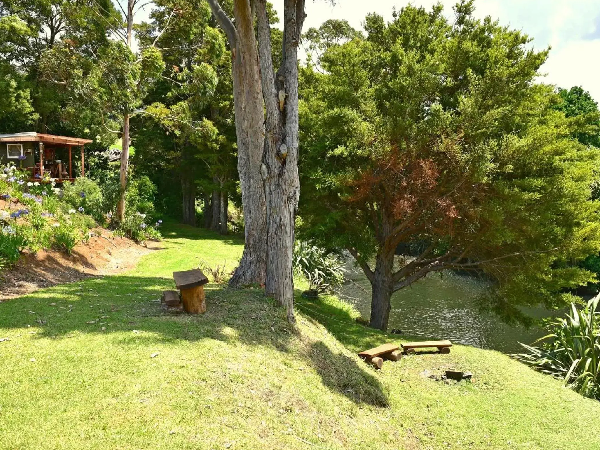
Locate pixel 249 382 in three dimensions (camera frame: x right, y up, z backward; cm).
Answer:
(-52, -161, -464)

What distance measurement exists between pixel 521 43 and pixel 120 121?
14.7m

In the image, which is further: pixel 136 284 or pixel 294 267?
pixel 294 267

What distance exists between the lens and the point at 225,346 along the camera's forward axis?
5.26 meters

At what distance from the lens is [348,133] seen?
32.8 ft

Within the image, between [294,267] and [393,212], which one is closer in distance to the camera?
[393,212]

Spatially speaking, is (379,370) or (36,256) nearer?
(379,370)

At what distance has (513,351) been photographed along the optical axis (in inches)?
508

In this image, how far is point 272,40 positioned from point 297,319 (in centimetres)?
1737

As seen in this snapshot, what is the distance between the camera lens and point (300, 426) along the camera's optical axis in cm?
425

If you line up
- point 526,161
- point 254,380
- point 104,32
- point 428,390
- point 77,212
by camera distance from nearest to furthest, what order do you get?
point 254,380, point 428,390, point 526,161, point 77,212, point 104,32

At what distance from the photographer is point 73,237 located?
11516 mm

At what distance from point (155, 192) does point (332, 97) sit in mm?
17571

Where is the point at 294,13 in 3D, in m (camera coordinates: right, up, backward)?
(-0.08, 3.37, -7.16)

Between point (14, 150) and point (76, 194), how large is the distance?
654cm

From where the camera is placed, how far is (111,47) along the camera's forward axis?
594 inches

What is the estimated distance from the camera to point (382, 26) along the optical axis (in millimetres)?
11911

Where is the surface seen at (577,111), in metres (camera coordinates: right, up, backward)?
(18.10, 7.38, -29.22)

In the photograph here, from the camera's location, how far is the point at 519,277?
32.7 feet

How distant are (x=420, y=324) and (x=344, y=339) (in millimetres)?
7380

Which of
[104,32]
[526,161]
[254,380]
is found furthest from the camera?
[104,32]

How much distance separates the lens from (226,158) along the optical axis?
22.6m

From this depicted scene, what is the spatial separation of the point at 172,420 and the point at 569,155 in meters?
9.93
